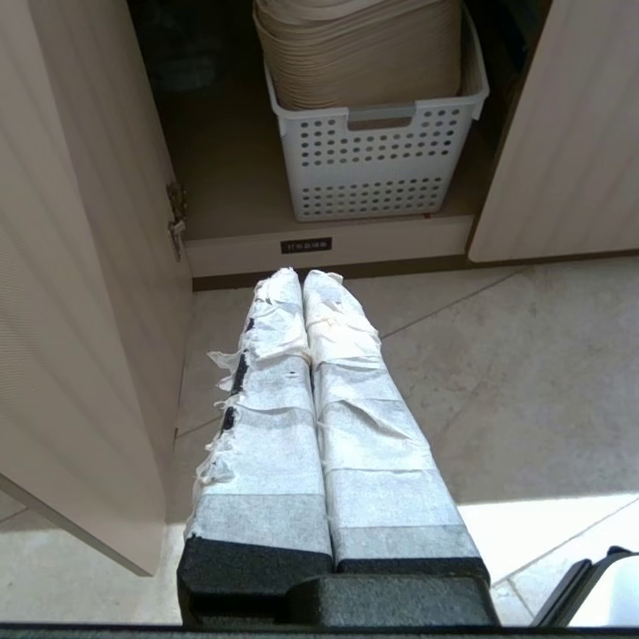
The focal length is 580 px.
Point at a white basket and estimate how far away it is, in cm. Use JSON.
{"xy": [368, 171], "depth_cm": 78.2}
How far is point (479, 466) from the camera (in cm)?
72.9
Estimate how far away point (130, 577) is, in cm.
69.1
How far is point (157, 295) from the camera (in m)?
0.663
